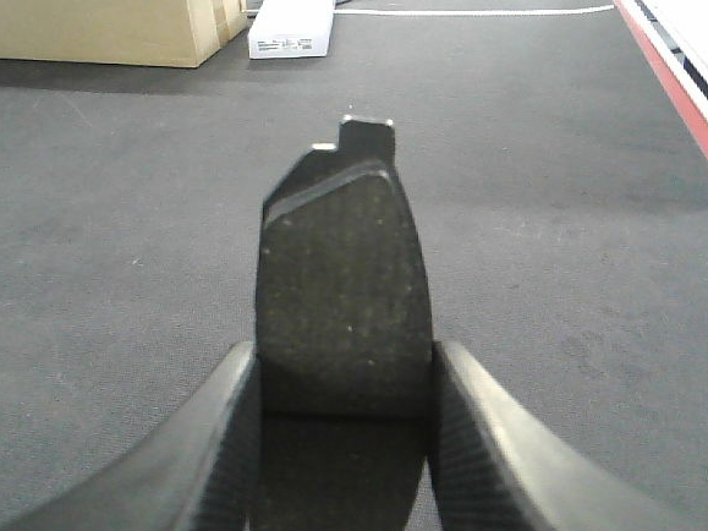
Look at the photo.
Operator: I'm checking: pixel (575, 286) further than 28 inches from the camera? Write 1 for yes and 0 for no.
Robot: 0
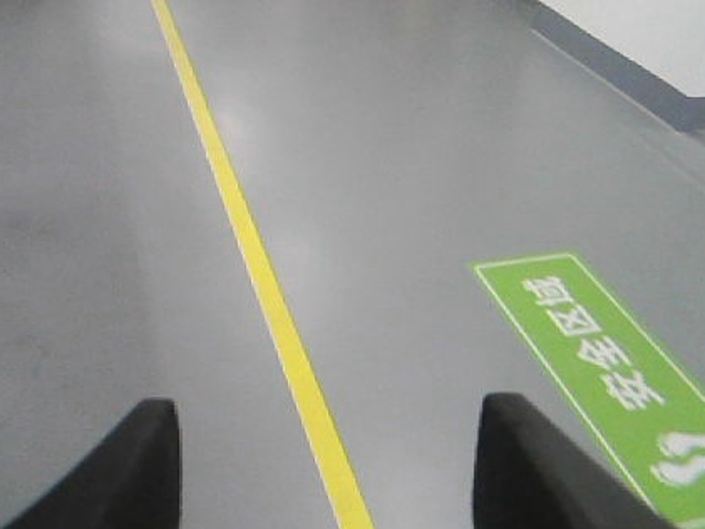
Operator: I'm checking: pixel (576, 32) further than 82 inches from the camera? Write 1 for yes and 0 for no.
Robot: 1
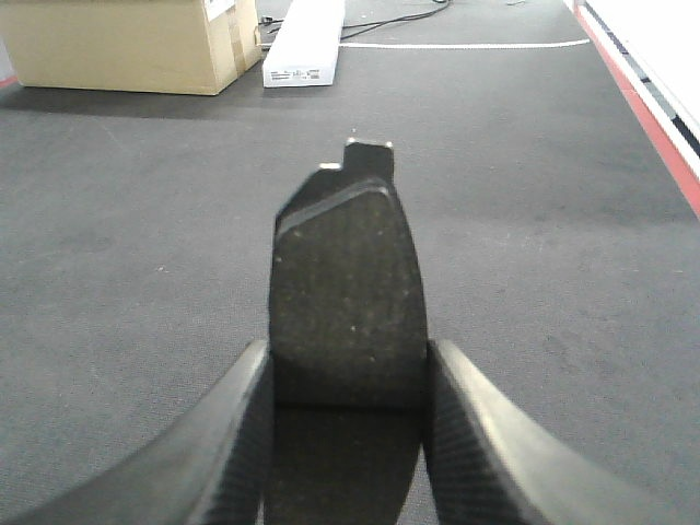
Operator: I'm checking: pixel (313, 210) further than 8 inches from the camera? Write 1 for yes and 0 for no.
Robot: 0
